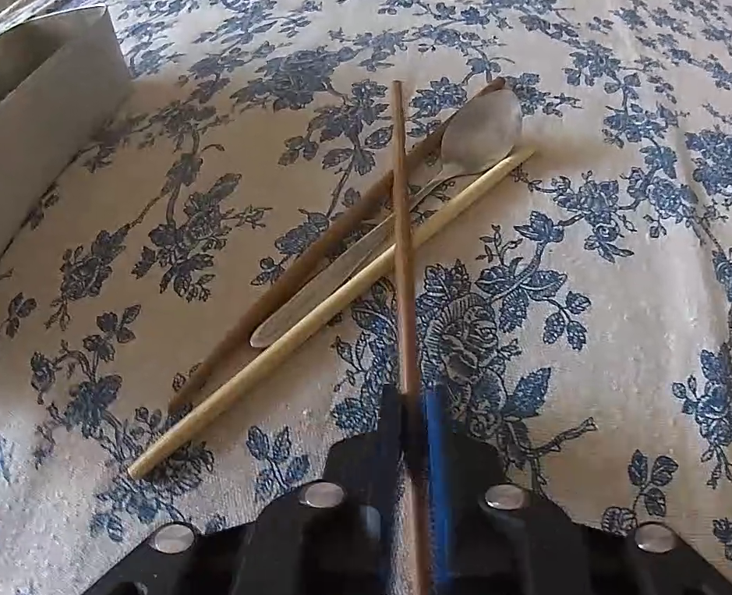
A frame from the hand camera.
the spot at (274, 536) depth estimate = 7.0 centimetres
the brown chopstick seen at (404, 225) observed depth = 15.6 centimetres
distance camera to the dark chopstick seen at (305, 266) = 15.9 centimetres
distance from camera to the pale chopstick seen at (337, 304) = 14.9 centimetres
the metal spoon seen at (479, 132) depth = 18.5 centimetres
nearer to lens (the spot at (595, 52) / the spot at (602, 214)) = the spot at (602, 214)
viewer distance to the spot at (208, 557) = 7.2 centimetres
